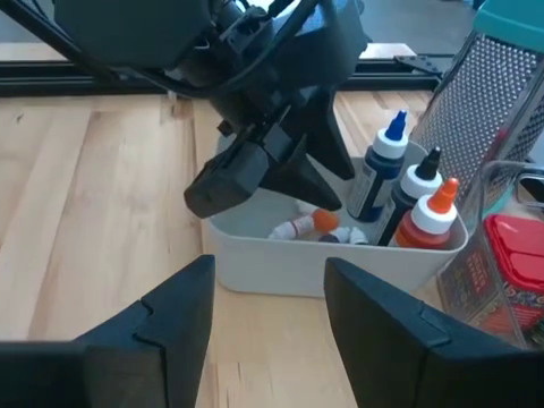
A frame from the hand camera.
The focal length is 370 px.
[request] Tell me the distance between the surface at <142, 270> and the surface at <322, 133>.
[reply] About 195mm.
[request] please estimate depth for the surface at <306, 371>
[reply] About 277mm.
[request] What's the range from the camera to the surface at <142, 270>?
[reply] It's roughly 321mm from the lens.
